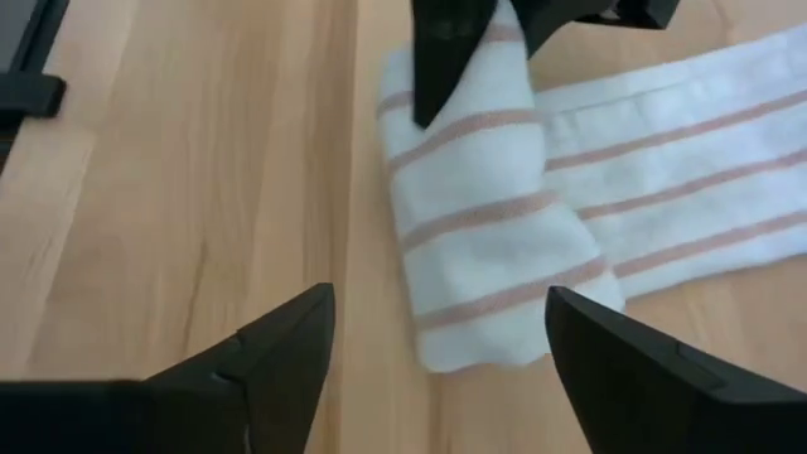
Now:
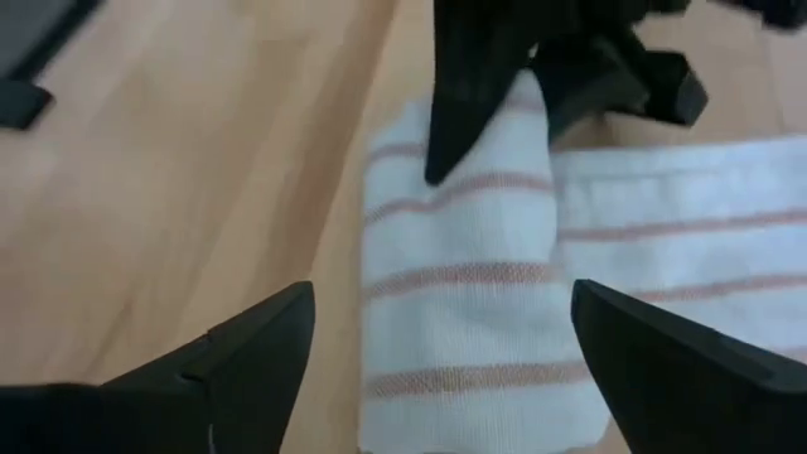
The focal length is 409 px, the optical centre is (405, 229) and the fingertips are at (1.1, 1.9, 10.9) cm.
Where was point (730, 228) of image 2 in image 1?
[698, 133]
